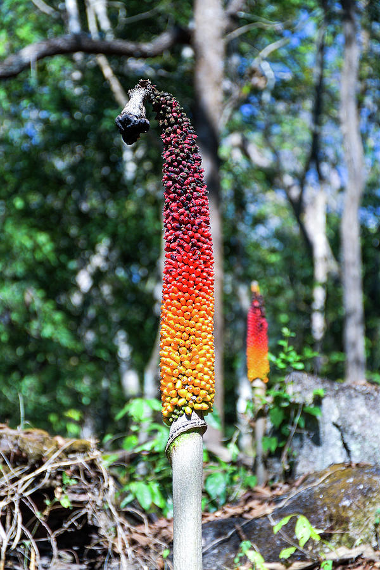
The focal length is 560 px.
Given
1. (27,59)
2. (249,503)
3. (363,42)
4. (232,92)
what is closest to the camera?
(249,503)

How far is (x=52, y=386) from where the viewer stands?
1152 cm

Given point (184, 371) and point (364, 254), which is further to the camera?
point (364, 254)

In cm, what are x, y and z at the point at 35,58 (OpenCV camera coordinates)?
(-217, -317, 779)

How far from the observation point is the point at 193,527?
2.26 m

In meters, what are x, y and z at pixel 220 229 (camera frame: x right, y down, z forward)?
(0.41, -0.75, 7.47)

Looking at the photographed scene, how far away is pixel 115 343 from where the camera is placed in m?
14.1

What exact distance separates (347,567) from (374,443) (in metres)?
1.04

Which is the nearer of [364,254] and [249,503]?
[249,503]

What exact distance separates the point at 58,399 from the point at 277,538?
8748mm

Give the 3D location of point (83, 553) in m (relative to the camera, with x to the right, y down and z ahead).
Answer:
(-0.67, 1.70, 3.52)

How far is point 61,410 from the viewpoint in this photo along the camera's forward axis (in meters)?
11.4

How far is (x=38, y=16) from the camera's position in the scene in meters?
12.7

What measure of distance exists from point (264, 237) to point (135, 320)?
715cm

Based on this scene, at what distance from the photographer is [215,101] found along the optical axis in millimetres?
7715

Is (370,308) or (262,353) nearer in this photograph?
(262,353)

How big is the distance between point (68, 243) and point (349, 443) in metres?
9.97

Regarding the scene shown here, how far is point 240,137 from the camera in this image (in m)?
14.0

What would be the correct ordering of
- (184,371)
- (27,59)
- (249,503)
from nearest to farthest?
(184,371) → (249,503) → (27,59)

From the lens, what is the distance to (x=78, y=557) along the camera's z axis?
3.51 metres

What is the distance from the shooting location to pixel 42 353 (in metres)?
11.5

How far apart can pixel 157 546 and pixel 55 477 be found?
0.78 metres

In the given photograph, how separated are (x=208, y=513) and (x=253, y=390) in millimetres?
930
